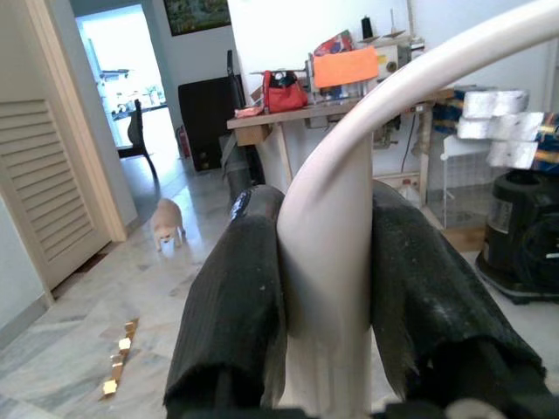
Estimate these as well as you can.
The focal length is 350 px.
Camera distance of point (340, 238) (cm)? Approximately 6.7 centimeters
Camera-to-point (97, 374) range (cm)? Approximately 115.0 centimeters
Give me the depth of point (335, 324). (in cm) Approximately 7.4 centimeters
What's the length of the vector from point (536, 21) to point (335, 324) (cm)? Approximately 6.5 centimeters
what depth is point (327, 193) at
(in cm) Approximately 6.4 centimeters
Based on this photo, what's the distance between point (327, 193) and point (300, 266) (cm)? Approximately 1.6 centimeters
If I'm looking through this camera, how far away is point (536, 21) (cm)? Approximately 5.8 centimeters
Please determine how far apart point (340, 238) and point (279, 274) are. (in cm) Approximately 1.6 centimeters
